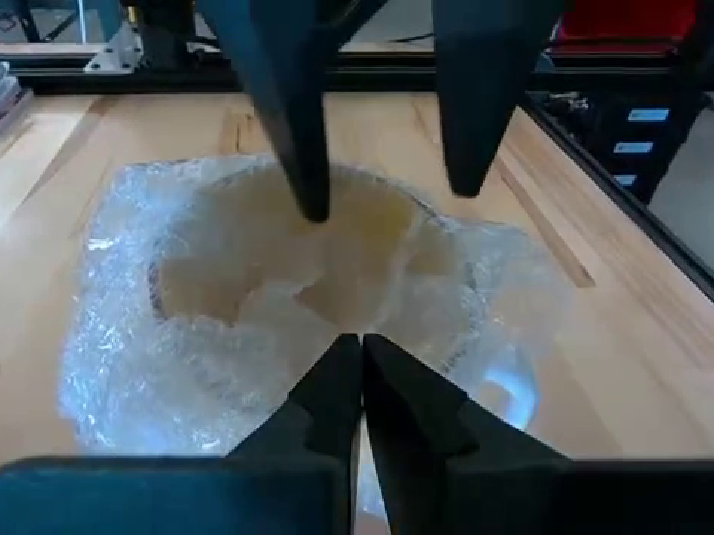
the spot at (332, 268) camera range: 16 cm
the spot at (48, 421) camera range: 20 cm
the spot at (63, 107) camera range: 44 cm
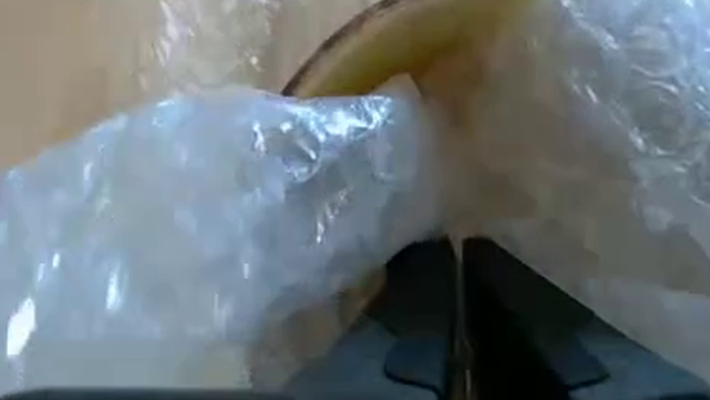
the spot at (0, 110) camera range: 18 cm
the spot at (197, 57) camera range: 18 cm
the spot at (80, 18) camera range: 19 cm
